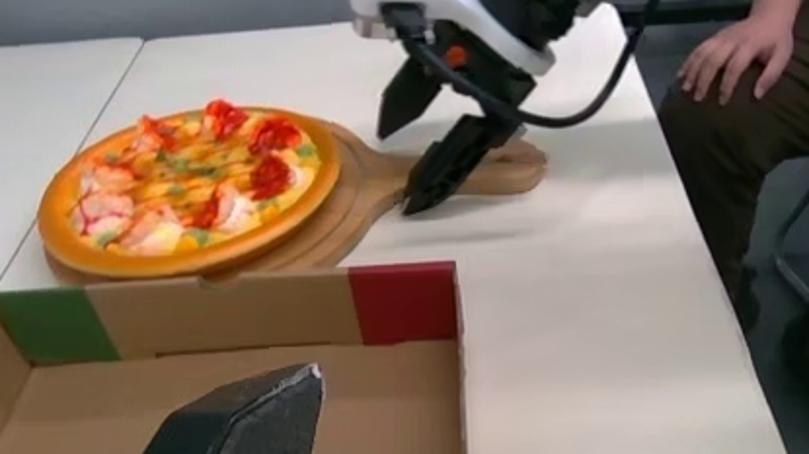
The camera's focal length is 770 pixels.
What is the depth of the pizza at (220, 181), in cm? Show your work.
Physical size ~ 15.7 cm
Endpoints: (40, 225), (333, 154)
Apparent size = sqrt((333 - 40)**2 + (225 - 154)**2) = 301 px
Distance = focal length * physical size / apparent size = 770 * 15.7 / 301 = 40.2 cm
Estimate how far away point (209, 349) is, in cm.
37.8
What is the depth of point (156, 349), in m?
0.375
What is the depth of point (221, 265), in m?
0.378
